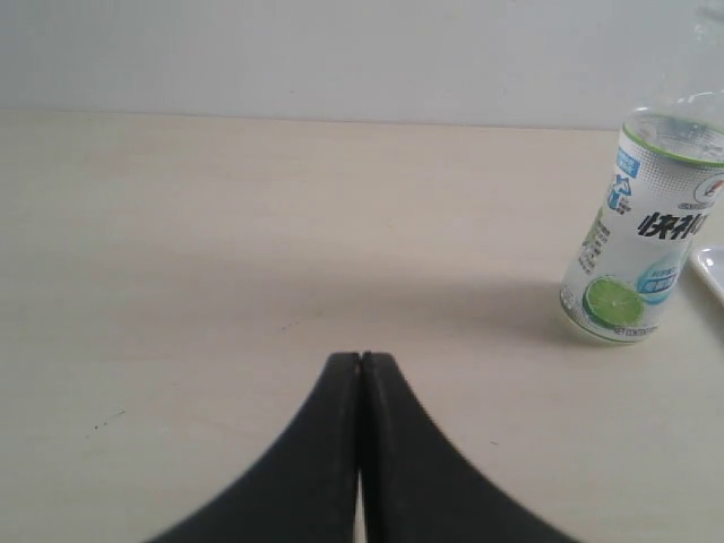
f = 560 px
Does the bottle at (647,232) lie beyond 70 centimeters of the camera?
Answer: no
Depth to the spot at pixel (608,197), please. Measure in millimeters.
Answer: 357 millimeters
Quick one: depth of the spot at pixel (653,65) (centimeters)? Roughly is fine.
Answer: 65 centimeters
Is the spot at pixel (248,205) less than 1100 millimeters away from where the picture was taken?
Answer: yes
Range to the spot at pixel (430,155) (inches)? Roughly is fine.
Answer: 24 inches
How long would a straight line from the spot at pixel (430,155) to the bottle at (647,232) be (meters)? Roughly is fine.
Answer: 0.30 meters
